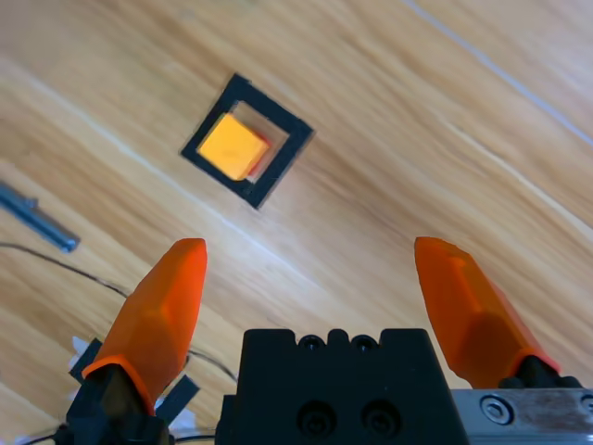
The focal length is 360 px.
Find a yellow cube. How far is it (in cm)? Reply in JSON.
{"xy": [233, 147], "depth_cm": 30.2}
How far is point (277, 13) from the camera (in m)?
0.362
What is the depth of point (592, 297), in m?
0.383
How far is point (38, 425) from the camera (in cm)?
42.6
